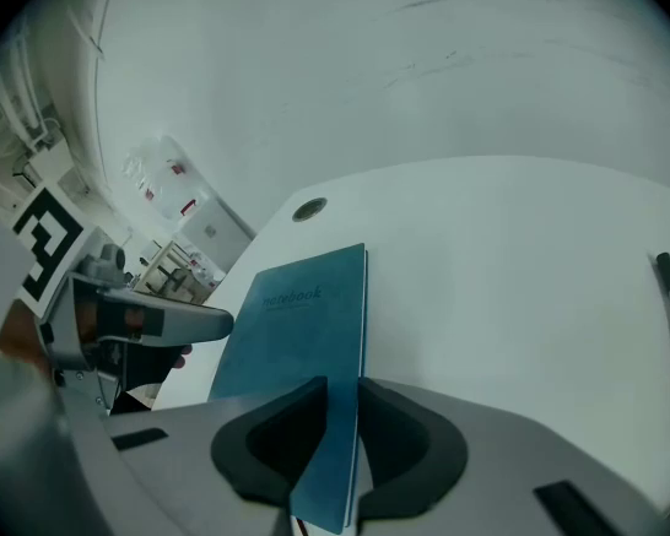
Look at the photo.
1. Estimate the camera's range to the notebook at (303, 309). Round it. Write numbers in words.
Fifteen centimetres
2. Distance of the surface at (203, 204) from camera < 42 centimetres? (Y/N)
N
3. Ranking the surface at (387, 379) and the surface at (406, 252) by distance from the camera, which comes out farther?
The surface at (406, 252)
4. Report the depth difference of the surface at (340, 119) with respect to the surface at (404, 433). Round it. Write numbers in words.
Thirty-nine centimetres
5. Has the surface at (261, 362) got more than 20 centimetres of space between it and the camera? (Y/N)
N
